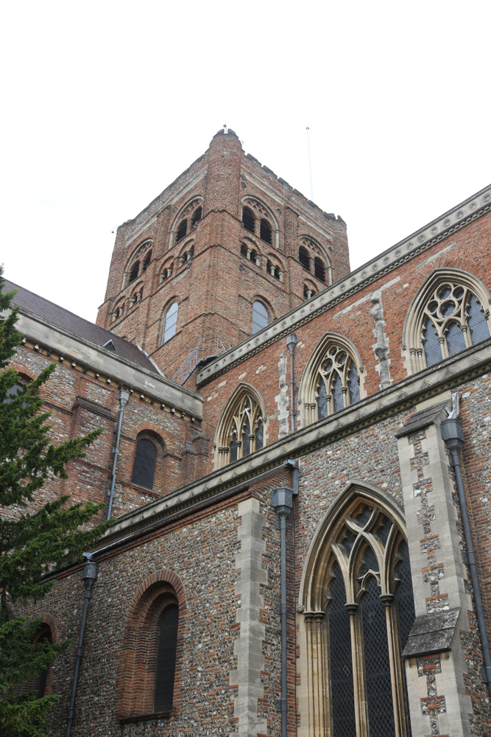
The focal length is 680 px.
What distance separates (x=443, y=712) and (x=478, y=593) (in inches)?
66.9

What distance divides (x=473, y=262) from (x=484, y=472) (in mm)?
8535

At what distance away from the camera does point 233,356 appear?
80.9ft

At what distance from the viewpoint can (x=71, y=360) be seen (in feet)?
73.2

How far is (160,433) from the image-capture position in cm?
2406

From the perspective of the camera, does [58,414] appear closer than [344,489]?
No

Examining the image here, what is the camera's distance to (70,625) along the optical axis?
50.8 feet

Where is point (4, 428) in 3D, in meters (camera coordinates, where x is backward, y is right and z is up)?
(-12.12, -4.28, -1.06)

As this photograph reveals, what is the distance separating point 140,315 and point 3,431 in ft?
80.7

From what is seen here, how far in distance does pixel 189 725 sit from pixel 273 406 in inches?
448

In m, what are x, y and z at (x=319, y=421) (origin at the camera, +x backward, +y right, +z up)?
(-13.82, 1.49, -1.08)

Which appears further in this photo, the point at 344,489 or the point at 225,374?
the point at 225,374

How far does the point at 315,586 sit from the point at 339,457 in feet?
7.83

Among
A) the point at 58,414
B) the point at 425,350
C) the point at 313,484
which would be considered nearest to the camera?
the point at 313,484

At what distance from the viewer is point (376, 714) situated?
10898 millimetres

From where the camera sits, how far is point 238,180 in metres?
37.4

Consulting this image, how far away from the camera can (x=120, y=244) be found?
44.4 metres

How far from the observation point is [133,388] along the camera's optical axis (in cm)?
2383

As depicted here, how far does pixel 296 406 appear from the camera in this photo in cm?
2066

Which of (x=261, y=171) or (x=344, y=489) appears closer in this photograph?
(x=344, y=489)

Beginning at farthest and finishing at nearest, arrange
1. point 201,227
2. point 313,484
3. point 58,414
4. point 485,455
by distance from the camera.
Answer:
1. point 201,227
2. point 58,414
3. point 313,484
4. point 485,455

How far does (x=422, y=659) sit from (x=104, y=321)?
34.0 m

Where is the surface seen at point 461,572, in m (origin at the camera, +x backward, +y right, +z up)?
(-9.77, 3.09, -2.91)
